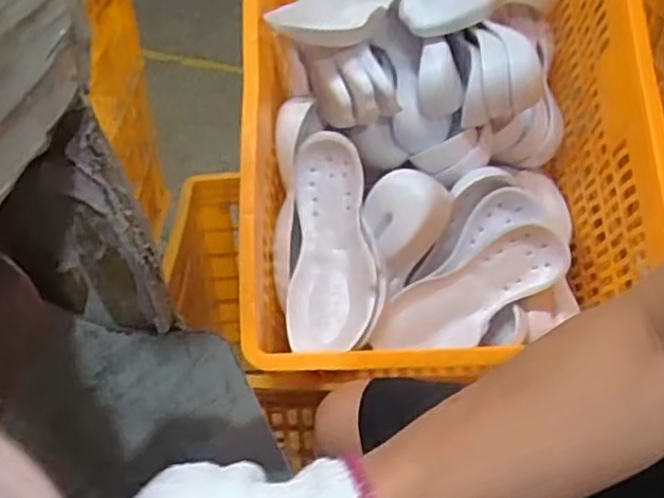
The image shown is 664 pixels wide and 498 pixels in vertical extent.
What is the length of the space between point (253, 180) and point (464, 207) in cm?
32.5

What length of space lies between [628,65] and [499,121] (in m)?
0.19

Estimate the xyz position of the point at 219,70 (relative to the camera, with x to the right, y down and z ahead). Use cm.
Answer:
(-41.6, -66.1, 254.6)

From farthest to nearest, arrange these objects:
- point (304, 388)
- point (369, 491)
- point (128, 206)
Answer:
point (304, 388), point (128, 206), point (369, 491)

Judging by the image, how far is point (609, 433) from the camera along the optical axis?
34.6 cm

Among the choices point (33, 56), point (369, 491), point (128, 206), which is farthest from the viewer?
point (128, 206)

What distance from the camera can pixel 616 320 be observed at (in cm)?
36.7

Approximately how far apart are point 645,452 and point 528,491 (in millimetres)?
70

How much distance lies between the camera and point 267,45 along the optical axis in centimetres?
88.7

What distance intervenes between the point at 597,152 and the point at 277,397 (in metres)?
0.53

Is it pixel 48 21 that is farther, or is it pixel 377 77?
pixel 377 77

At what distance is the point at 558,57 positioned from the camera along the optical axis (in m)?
1.08

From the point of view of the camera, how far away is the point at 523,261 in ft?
3.05

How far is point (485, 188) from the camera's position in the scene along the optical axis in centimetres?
95.2

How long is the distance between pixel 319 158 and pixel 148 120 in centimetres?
28.7

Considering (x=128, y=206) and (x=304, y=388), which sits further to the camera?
(x=304, y=388)

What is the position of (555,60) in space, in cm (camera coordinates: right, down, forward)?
(35.5, -29.9, 109.7)

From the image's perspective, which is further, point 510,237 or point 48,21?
point 510,237

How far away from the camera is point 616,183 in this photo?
0.85 meters

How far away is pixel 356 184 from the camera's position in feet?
2.96

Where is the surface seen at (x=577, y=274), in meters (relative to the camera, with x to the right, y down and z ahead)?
(0.363, 0.038, 1.019)

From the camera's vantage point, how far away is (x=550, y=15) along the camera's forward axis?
42.75 inches

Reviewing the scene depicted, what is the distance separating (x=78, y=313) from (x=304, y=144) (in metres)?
0.45
